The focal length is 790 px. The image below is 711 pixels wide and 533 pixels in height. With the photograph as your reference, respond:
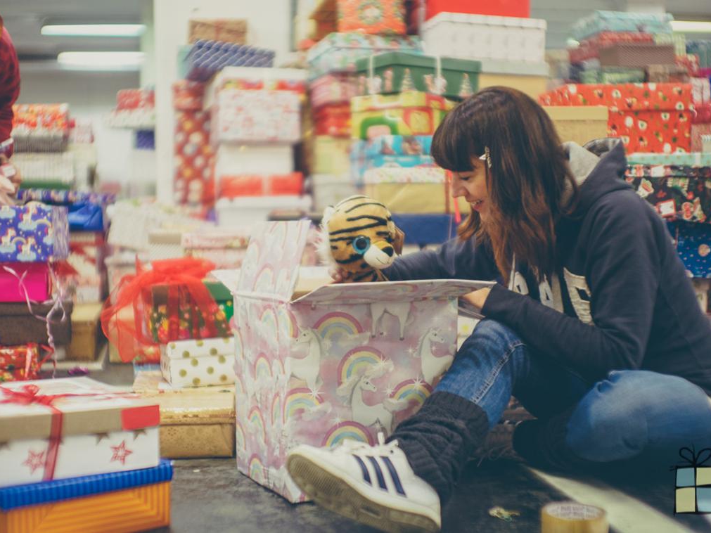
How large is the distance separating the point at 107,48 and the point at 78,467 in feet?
31.4

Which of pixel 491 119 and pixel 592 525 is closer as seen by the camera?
pixel 592 525

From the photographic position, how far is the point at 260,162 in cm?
378

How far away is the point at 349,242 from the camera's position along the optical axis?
1507mm

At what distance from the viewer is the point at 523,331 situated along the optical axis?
149 cm

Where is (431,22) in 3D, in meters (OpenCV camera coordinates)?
(0.34, -1.08, 3.50)

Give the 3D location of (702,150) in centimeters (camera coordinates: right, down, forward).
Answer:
(192, -64, 438)

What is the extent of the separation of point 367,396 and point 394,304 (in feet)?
0.59

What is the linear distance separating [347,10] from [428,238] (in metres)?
1.33

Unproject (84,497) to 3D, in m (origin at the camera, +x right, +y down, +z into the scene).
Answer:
(-0.43, 0.37, 1.25)

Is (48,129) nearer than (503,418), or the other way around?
(503,418)

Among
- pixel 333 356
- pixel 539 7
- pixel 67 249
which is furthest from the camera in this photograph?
pixel 539 7

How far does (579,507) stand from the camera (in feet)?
4.16

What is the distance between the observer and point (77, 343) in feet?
10.3

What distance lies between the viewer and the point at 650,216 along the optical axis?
1530 mm

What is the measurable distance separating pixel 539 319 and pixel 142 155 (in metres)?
4.69

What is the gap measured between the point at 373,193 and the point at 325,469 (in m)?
1.88

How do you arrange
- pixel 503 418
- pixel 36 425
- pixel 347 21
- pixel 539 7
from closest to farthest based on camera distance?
1. pixel 36 425
2. pixel 503 418
3. pixel 347 21
4. pixel 539 7

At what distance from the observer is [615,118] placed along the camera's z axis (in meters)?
3.13

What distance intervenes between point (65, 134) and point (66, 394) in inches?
127

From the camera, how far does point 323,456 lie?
3.96 ft

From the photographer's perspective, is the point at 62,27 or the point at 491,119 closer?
the point at 491,119

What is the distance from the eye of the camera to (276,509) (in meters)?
1.44
